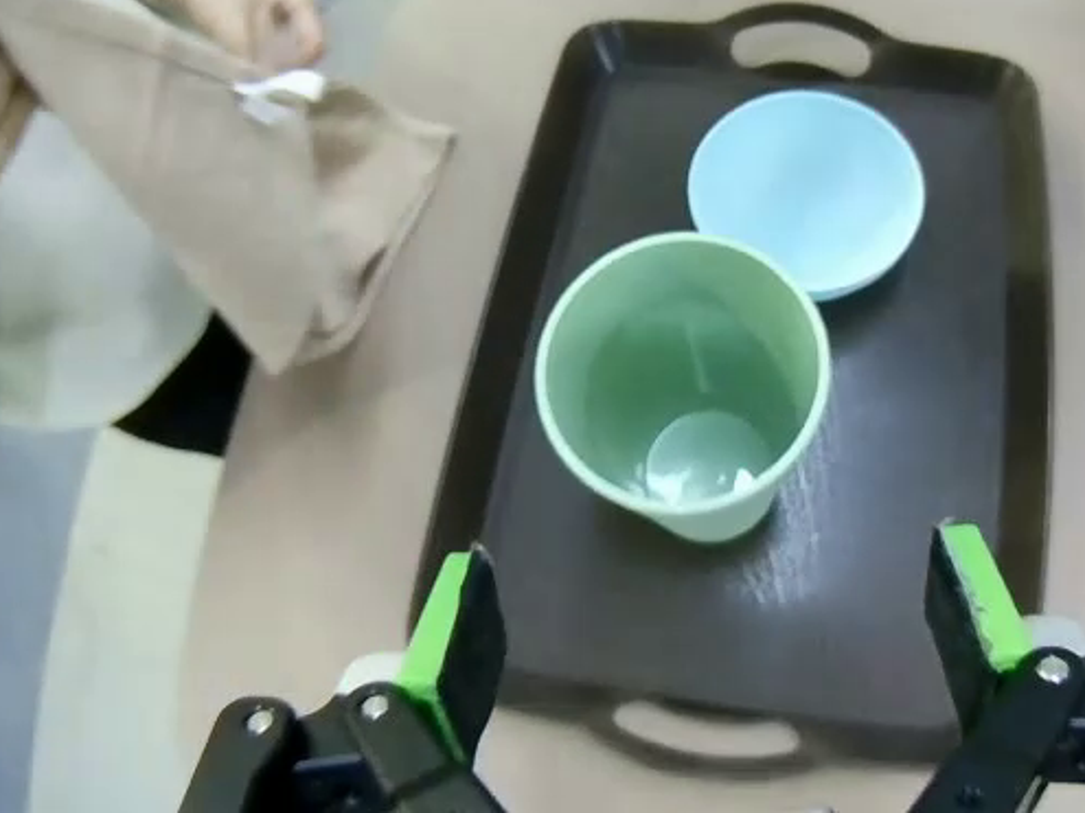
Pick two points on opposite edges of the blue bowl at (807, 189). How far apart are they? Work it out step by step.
True size ≈ 11.5 cm
Edge pixels: (712, 126), (910, 243)
Apparent size = √((910 − 712)² + (243 − 126)²) = 230 px
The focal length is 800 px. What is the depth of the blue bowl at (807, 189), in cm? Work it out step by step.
Depth = focal length × true size ÷ apparent size = 800 × 11.5 ÷ 230 = 40.0 cm
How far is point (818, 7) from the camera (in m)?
0.449
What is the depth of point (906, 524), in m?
0.357
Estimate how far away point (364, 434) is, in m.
0.409
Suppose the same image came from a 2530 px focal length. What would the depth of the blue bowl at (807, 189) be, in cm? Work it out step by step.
Depth = focal length × true size ÷ apparent size = 2530 × 11.5 ÷ 230 = 126.5 cm
